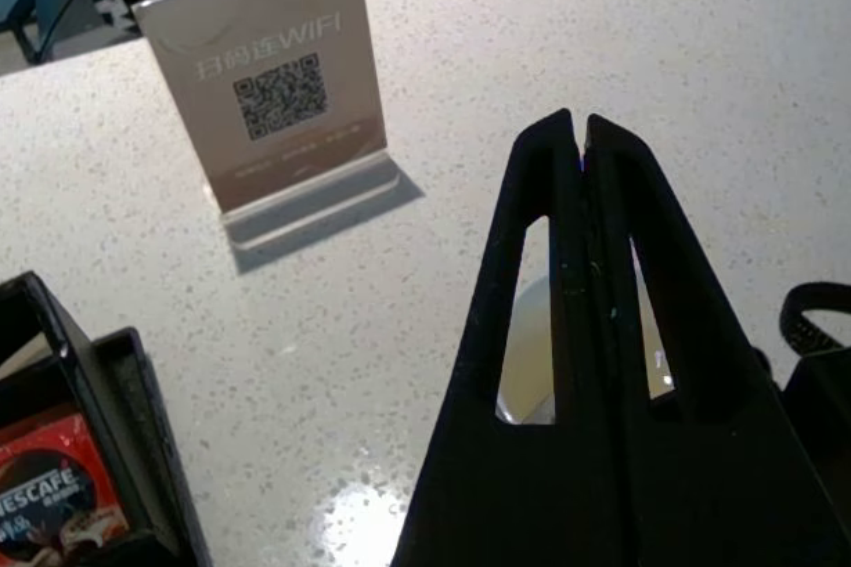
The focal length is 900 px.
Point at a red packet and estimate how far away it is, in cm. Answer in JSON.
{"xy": [24, 487], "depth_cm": 36.4}
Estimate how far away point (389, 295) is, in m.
0.482
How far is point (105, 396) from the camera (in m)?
0.388
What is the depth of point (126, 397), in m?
0.438
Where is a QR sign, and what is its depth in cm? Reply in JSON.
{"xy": [282, 96], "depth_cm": 45.8}
